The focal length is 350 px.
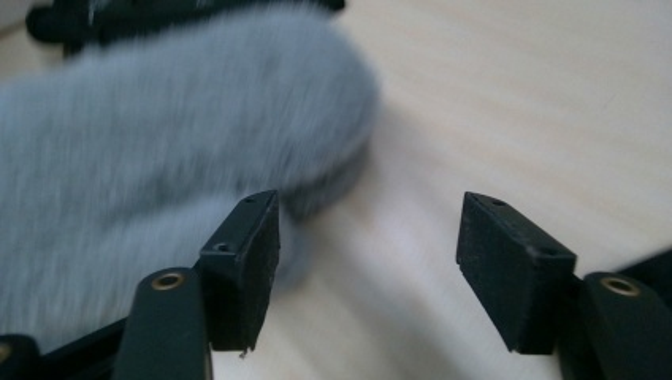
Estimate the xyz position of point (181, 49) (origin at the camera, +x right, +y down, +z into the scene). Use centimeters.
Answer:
(-6.4, -5.8, 14.2)

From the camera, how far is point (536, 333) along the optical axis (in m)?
0.07

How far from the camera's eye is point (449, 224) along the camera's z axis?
15.4cm

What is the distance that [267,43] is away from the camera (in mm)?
147

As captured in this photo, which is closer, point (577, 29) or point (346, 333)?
point (346, 333)

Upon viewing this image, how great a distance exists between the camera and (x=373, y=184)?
0.551ft

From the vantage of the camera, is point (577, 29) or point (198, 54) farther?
point (577, 29)

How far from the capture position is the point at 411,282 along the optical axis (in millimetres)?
142

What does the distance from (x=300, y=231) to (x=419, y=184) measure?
0.06 meters

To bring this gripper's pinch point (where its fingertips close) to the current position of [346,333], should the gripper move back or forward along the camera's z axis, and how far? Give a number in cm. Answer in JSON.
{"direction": "forward", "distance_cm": 2.2}

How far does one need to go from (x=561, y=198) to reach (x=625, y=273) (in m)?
0.04

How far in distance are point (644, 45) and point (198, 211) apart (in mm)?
257

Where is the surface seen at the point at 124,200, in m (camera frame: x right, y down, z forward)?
(-0.067, 0.003, 0.109)

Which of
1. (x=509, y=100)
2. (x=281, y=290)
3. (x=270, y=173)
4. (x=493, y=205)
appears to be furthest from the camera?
(x=509, y=100)

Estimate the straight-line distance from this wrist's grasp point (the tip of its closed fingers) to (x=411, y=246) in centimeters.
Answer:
4.8

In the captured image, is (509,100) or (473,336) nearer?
(473,336)

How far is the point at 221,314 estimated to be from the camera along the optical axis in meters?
0.07

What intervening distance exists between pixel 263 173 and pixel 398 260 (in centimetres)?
6.8

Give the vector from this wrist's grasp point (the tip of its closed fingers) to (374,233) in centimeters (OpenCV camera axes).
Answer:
(0.9, 1.3, 4.2)

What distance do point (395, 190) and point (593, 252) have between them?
0.281 feet

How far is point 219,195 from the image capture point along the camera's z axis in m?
0.12

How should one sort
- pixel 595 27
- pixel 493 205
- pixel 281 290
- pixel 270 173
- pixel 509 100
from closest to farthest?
pixel 493 205 → pixel 270 173 → pixel 281 290 → pixel 509 100 → pixel 595 27

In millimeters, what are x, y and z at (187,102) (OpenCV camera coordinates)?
(-58, -35, 135)

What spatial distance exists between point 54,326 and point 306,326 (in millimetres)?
80

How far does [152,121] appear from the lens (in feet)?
0.43

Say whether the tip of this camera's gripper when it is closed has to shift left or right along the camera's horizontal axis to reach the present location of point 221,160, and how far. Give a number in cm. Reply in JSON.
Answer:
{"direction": "left", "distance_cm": 4.8}

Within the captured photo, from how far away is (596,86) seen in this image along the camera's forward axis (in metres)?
0.19
